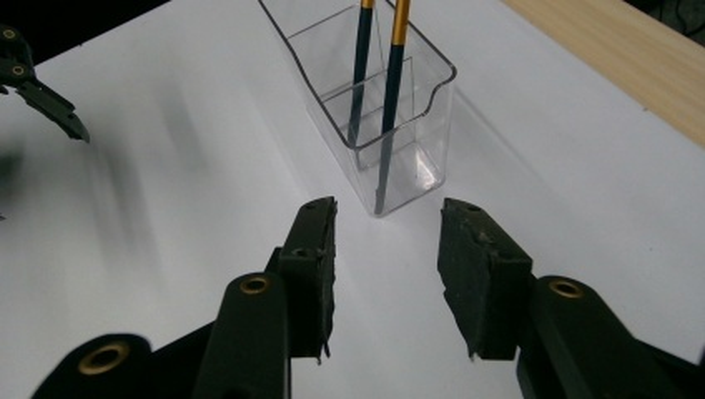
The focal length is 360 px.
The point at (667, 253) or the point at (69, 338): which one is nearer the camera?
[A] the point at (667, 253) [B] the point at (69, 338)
A
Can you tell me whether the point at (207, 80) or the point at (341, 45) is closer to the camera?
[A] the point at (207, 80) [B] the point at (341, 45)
B
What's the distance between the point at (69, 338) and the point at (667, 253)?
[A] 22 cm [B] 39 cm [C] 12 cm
B
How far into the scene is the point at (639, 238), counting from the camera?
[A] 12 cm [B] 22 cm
B
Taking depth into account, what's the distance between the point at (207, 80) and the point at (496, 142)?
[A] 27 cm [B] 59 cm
A
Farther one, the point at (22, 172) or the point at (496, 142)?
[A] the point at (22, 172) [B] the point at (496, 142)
A
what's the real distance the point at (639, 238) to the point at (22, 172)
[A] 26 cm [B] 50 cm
B
